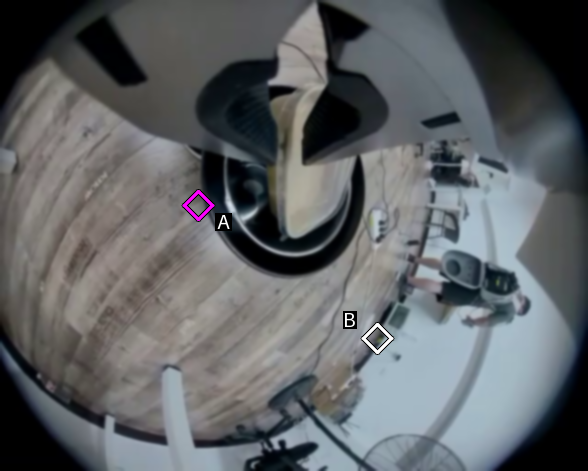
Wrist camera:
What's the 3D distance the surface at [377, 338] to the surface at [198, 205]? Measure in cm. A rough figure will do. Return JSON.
{"estimate_cm": 244}
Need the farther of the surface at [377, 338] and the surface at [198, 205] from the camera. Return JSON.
{"estimate": "surface at [377, 338]"}
